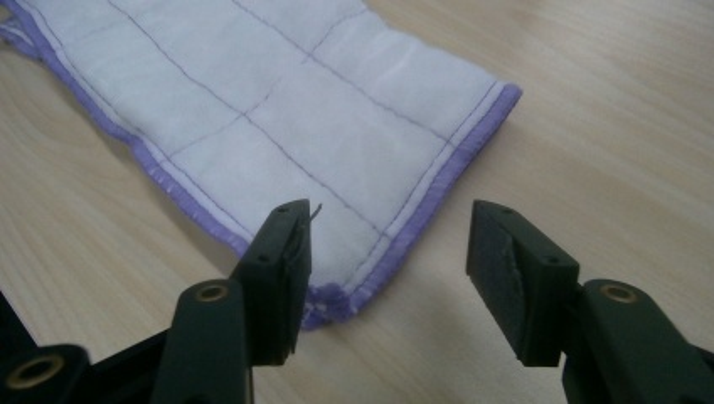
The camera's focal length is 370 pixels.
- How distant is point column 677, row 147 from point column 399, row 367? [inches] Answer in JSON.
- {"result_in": 5.7}
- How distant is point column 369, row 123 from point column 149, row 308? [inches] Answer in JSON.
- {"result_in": 4.6}
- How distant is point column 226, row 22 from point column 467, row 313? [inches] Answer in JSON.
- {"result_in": 7.7}
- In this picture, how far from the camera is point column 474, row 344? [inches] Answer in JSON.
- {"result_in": 4.8}
